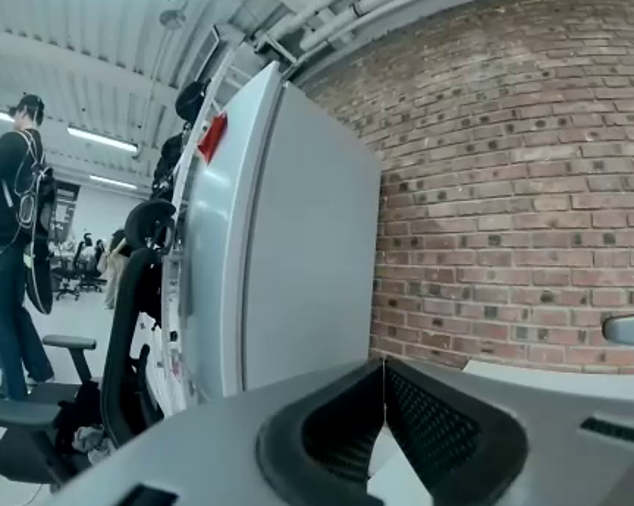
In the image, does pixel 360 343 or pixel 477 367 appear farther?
pixel 360 343

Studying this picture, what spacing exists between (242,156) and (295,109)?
0.705ft

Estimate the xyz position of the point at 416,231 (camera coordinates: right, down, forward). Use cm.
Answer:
(36.0, -8.3, 75.5)

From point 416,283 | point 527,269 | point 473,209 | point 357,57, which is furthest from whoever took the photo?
point 357,57

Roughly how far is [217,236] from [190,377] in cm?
49.0

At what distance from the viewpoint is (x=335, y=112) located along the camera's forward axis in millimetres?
1204

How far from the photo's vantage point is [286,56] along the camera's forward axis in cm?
132.7

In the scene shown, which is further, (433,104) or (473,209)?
(433,104)

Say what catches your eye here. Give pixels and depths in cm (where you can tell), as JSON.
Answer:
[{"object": "distant person", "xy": [9, 250]}, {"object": "grey cabinet", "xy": [295, 264], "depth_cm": 56.3}]

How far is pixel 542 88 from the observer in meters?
0.404

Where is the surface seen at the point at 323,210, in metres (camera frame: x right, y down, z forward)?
(0.016, -0.119, 0.622)

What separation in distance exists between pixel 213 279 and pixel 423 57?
127.1cm

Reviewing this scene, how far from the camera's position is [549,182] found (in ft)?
1.355

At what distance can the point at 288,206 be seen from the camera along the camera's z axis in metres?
0.545

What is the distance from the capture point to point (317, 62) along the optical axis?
1.427 metres

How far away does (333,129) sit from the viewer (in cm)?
63.6

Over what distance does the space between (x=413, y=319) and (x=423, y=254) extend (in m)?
0.240

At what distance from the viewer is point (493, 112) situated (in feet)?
1.798
